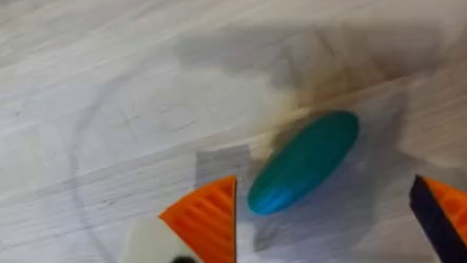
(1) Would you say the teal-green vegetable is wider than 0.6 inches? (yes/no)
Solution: yes
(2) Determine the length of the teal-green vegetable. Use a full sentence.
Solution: Lengthwise, the teal-green vegetable comes in at around 3 inches.
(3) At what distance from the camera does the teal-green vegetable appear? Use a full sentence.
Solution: The teal-green vegetable is at a depth of 9 inches.
